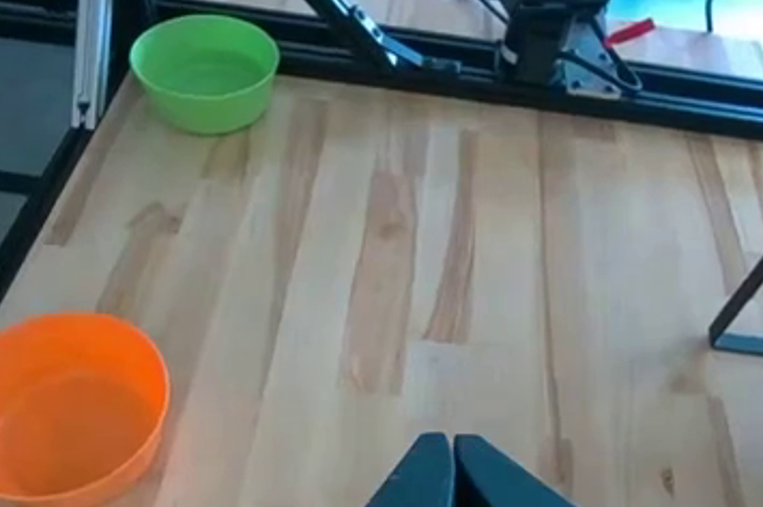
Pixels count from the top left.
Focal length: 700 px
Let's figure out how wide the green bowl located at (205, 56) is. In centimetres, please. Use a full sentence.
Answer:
The width across the green bowl located at (205, 56) works out to 11.6 centimeters.
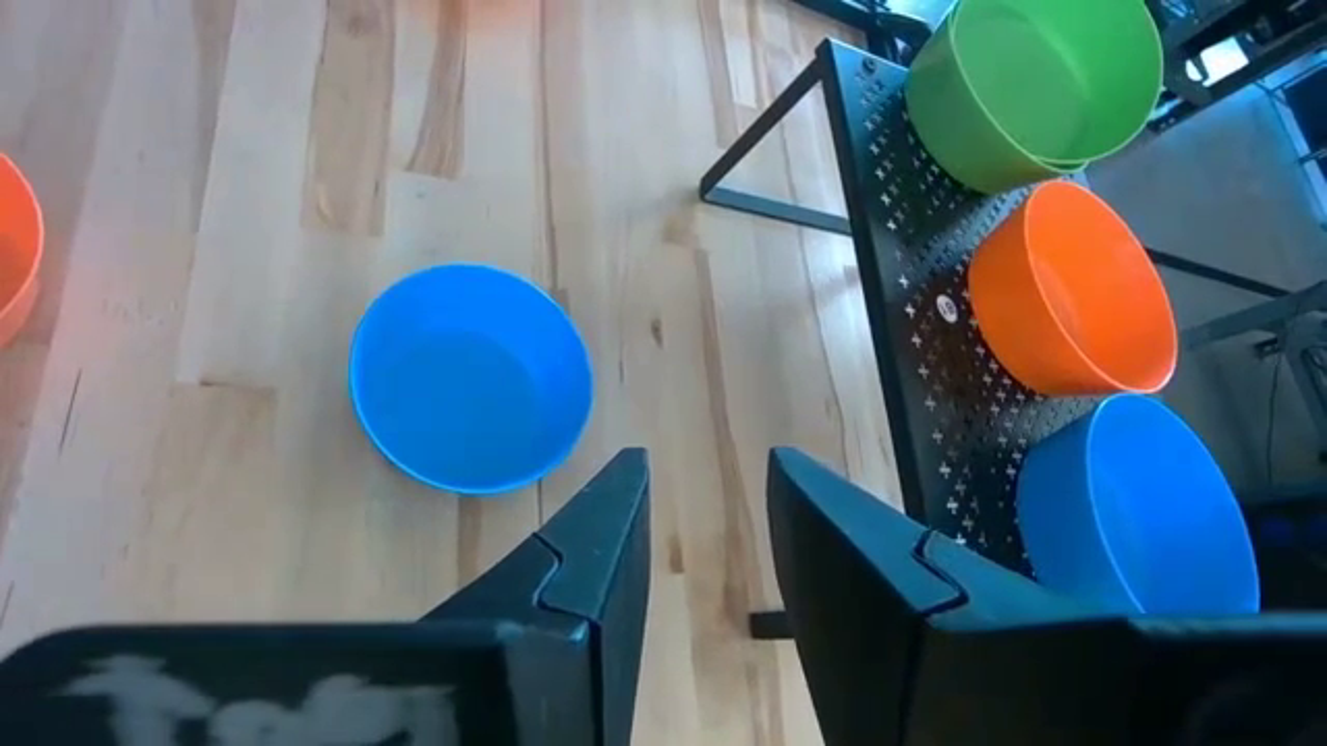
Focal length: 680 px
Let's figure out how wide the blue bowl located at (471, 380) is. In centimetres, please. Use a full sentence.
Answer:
The width across the blue bowl located at (471, 380) works out to 11.9 centimeters.
